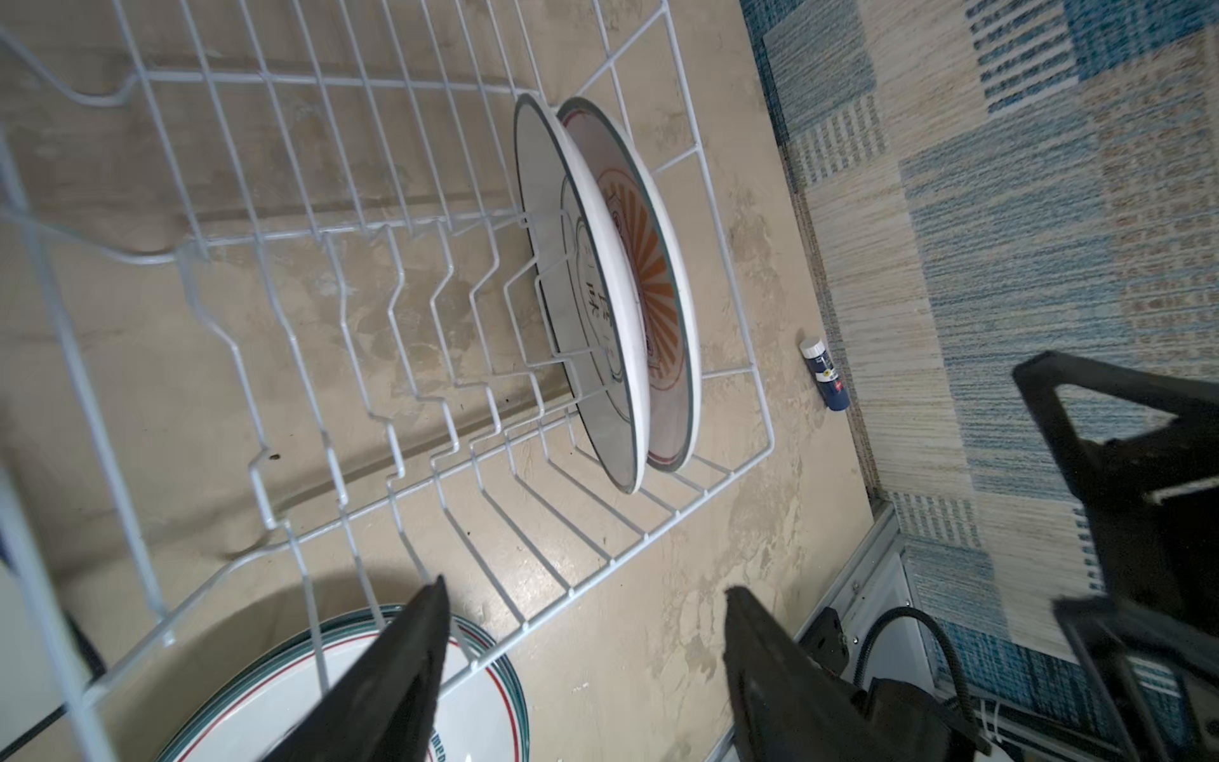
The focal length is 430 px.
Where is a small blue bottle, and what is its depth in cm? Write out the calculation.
Pixel: (824, 373)
Endpoints: (806, 334), (843, 411)
Span in the image = √((843 - 806)² + (411 - 334)²) = 85 px
Actual span ≈ 10.6 cm
Distance from the camera = focal length · actual span / span in the image = 430 · 10.6 / 85 = 53.6 cm
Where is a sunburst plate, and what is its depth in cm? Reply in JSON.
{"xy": [652, 277], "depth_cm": 17.3}
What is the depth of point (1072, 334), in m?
0.436
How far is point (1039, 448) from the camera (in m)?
0.484
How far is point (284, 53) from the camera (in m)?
0.256
